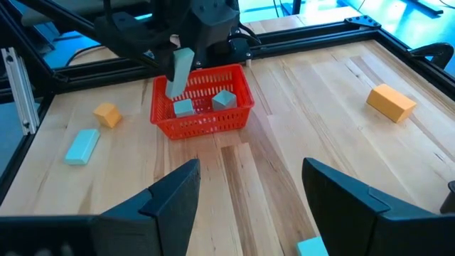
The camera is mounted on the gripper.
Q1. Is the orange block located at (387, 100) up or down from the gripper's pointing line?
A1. down

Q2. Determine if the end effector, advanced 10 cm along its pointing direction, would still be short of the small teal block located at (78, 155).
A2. yes

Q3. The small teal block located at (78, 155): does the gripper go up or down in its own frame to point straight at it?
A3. down

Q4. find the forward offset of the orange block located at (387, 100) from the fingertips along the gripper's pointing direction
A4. 27.2 cm

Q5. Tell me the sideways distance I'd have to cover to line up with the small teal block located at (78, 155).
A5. left by 24.7 cm

